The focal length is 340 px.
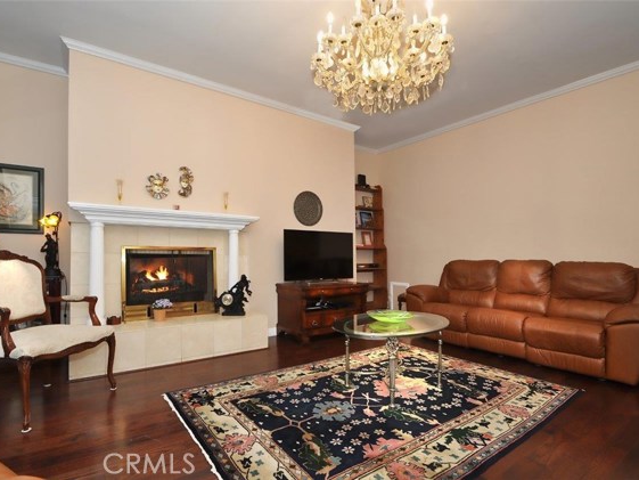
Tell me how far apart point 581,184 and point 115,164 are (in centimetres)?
500

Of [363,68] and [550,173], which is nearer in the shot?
[363,68]

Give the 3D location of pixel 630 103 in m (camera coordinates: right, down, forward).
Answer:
(3.20, -1.41, 3.56)

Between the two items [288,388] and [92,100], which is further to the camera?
[92,100]

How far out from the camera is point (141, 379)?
2.88m

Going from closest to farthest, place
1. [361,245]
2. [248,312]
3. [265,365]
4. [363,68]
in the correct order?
[363,68], [265,365], [248,312], [361,245]

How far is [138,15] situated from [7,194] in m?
2.27

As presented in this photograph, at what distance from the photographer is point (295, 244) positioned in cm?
440

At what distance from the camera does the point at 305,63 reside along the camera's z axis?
139 inches

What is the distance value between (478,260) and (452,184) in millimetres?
1245

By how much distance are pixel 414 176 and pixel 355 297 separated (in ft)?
7.82

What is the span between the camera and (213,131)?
3.97 m

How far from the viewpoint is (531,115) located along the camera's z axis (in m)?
4.31

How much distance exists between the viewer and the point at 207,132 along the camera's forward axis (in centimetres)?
393

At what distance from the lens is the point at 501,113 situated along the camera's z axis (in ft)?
15.1

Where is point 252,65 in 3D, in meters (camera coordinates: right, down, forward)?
(-0.70, -1.82, 3.55)

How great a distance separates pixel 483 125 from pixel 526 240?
1689 mm

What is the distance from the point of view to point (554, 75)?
3754mm

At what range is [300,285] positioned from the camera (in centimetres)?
415

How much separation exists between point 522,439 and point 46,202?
4.67 meters

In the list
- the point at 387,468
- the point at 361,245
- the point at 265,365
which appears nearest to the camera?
the point at 387,468

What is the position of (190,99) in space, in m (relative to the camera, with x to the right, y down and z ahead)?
(-1.45, -1.58, 3.82)

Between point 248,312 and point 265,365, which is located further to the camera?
point 248,312
